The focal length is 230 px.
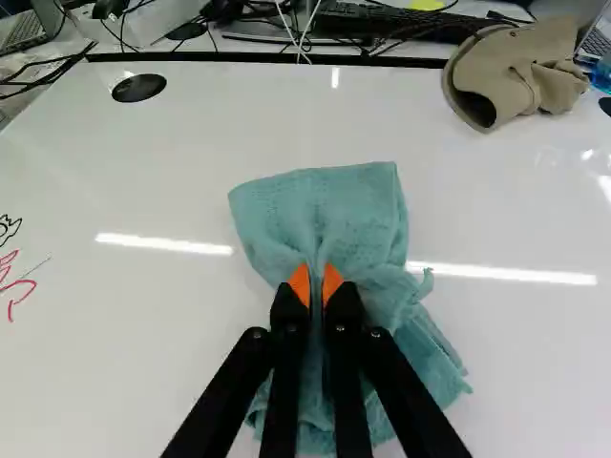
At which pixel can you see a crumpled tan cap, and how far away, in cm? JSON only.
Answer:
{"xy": [520, 76], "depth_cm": 33.4}

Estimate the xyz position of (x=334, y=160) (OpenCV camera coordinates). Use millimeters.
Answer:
(26, -97, 290)

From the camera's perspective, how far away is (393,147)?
11.85 inches

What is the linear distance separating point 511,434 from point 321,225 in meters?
0.20

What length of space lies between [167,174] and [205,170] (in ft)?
0.15

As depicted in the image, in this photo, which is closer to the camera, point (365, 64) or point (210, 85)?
point (210, 85)

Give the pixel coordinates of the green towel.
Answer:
[329, 215]

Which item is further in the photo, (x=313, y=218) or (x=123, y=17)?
(x=123, y=17)

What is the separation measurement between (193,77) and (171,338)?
0.43 m

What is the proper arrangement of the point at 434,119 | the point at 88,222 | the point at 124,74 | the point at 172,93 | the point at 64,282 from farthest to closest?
1. the point at 124,74
2. the point at 172,93
3. the point at 434,119
4. the point at 88,222
5. the point at 64,282

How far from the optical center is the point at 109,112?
1.143 ft

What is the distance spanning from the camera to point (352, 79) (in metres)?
0.39

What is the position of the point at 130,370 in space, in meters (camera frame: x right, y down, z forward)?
(-0.143, 0.105, 0.175)

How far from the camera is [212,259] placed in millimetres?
223

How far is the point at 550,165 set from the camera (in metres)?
0.28

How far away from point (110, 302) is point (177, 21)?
60.6 centimetres

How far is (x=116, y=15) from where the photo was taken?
1.364 feet

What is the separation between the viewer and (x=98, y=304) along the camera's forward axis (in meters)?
0.20

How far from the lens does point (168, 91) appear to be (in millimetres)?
376
